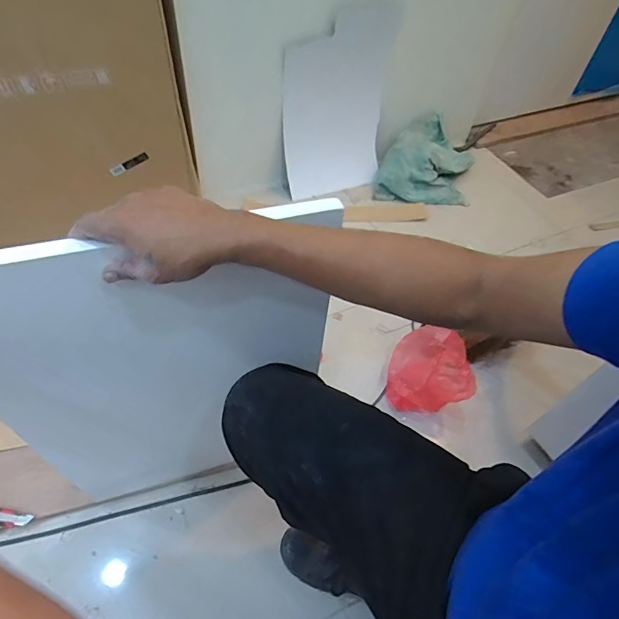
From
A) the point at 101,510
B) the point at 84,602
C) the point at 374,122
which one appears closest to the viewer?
the point at 84,602

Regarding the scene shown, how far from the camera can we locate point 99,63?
957 millimetres

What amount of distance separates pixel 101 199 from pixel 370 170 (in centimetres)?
90.2

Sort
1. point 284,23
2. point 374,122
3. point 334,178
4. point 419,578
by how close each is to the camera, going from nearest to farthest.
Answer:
point 419,578, point 284,23, point 374,122, point 334,178

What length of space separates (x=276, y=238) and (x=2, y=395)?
380 mm

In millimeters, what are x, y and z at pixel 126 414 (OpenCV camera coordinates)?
(-272, 157, 628)

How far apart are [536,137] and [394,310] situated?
1.687 metres

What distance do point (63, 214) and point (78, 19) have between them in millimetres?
501

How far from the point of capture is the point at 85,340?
0.482 meters

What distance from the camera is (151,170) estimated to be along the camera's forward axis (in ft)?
3.885

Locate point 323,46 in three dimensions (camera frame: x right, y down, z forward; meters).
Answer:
(0.037, -0.705, 1.162)

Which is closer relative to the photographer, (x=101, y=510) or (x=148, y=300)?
(x=148, y=300)

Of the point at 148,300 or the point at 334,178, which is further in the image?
the point at 334,178

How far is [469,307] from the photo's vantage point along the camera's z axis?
388mm

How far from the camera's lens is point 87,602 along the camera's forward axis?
715 mm

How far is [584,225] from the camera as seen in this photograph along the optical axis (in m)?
1.433

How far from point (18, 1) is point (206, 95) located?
52.2cm

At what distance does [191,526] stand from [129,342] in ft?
1.576

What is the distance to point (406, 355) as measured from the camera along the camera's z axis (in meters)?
0.984

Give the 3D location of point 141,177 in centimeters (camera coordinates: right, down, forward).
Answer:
(-46.8, -36.7, 119.3)

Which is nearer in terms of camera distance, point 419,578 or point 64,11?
point 419,578

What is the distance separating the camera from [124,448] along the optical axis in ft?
2.273

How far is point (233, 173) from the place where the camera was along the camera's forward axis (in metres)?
1.461
